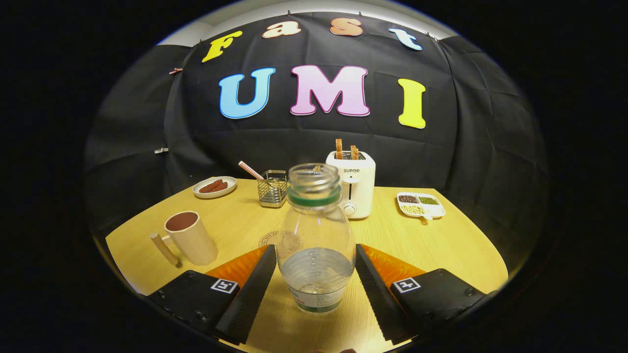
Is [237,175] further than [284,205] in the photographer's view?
Yes

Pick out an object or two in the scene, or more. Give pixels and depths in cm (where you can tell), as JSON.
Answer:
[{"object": "wire basket", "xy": [273, 189]}, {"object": "round coaster", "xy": [272, 240], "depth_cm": 31.4}, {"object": "wooden table", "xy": [442, 245], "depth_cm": 25.8}, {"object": "white toaster", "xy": [353, 184], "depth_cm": 37.0}, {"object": "beige cup", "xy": [191, 239], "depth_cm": 19.1}, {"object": "clear plastic bottle", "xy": [315, 231]}]

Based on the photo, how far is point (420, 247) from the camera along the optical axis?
0.270m

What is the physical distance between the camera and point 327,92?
1.976ft

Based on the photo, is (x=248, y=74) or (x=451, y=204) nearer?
(x=451, y=204)

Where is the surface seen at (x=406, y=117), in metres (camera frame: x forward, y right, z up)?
(0.616, 0.416, 0.351)

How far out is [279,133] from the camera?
68.9cm

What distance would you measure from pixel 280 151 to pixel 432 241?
0.704 metres

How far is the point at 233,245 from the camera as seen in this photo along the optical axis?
28.2 cm

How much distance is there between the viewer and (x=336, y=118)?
645mm

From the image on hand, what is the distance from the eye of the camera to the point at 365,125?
25.41 inches

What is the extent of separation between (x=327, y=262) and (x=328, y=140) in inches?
25.48

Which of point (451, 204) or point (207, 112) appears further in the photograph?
point (207, 112)

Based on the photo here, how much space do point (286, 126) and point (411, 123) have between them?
593 millimetres

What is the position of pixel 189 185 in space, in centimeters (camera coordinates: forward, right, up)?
(88.3, -92.8, -1.8)

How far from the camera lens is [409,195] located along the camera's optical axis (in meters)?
0.508

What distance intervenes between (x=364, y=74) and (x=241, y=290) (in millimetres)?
851

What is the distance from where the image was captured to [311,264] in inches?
3.90
